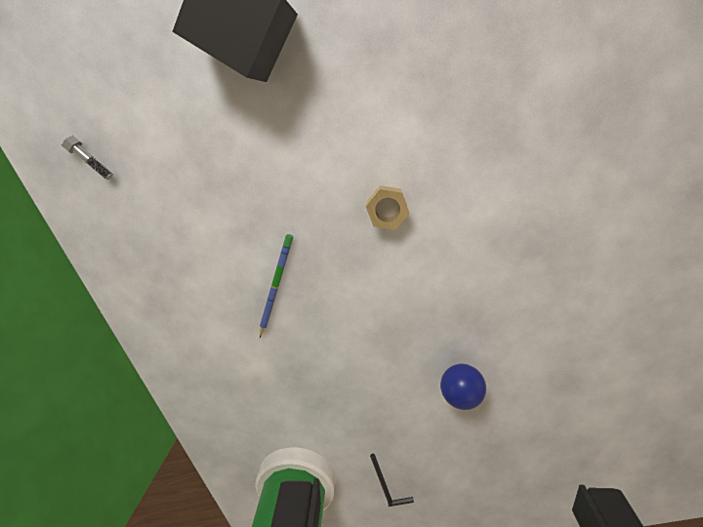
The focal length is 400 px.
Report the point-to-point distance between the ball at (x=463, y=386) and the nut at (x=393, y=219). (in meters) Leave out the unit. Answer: 0.167
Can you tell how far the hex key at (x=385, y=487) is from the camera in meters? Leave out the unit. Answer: 0.462
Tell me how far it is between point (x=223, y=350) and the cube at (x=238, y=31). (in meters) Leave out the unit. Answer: 0.290
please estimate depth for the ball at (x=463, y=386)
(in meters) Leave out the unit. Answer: 0.366
